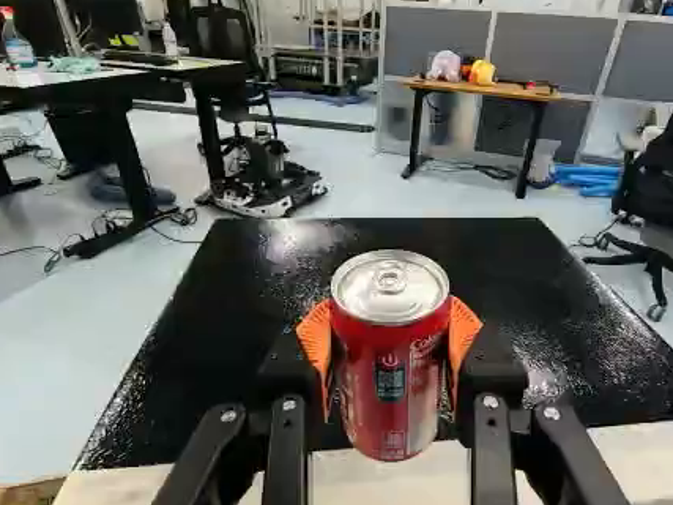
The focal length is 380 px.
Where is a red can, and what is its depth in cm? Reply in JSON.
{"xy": [388, 292], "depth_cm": 16.5}
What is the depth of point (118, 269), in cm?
173.3
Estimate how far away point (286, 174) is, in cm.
242.2
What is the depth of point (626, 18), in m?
2.529
